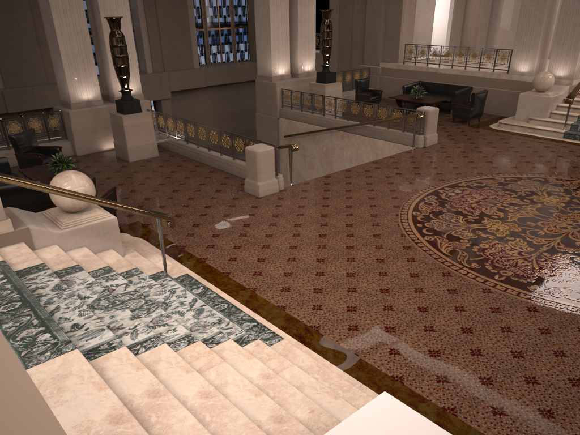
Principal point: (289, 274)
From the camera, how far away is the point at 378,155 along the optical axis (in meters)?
12.3

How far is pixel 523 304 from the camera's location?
5.55 meters

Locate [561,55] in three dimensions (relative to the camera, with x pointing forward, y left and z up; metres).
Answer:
(12.82, -6.96, 5.63)

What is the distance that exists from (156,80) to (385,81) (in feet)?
27.8

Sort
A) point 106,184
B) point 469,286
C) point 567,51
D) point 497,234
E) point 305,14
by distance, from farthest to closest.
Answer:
point 305,14, point 567,51, point 106,184, point 497,234, point 469,286

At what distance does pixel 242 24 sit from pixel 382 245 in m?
18.0

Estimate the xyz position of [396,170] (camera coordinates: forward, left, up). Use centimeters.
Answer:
(998, -212, 209)

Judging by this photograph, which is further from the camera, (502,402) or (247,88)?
(247,88)

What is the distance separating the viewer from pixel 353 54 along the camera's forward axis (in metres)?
18.0

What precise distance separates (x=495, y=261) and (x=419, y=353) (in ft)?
7.74

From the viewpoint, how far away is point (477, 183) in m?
9.22

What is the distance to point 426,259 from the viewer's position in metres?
6.56

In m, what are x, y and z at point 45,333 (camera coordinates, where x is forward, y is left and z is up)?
(3.54, 1.73, -0.42)

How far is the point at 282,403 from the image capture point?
3.62 m

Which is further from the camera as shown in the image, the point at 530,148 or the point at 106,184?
the point at 530,148

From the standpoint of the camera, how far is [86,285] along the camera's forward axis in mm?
4681

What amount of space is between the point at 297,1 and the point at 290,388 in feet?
44.2

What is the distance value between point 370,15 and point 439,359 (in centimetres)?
1539

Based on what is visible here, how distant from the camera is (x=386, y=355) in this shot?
480 cm

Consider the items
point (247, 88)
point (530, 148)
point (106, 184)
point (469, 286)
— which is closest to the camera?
point (469, 286)

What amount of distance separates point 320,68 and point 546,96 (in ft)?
31.2

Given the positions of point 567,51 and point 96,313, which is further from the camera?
point 567,51

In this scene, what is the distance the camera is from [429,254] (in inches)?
263
